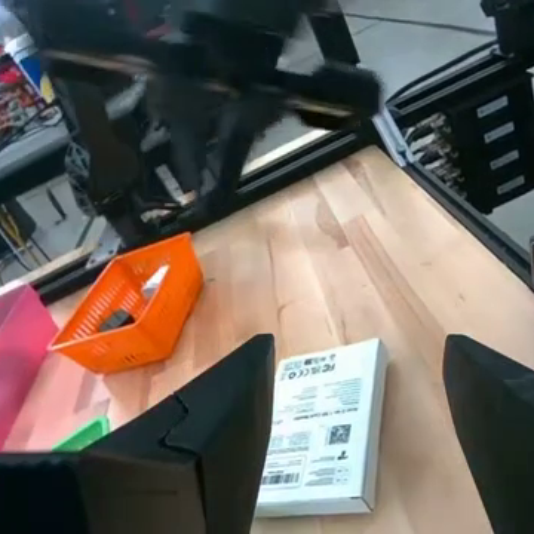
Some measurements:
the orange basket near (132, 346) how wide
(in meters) 0.168 meters
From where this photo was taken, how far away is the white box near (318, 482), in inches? 10.4 inches
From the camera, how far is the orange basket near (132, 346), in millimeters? 441 millimeters
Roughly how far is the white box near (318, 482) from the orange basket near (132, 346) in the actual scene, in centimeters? 25.0 centimeters
